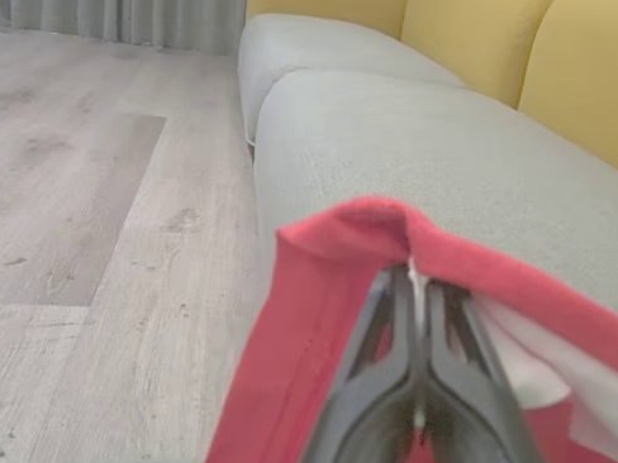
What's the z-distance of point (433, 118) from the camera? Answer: It's about 1.020 m away.
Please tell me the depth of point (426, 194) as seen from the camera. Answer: About 0.678 m.
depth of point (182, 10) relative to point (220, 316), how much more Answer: 2.308 m.
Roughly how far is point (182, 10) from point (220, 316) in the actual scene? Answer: Close to 2.699 m.
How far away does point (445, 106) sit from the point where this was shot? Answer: 1.120 m from the camera.
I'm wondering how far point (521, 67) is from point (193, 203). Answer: It comes to 0.873 m.
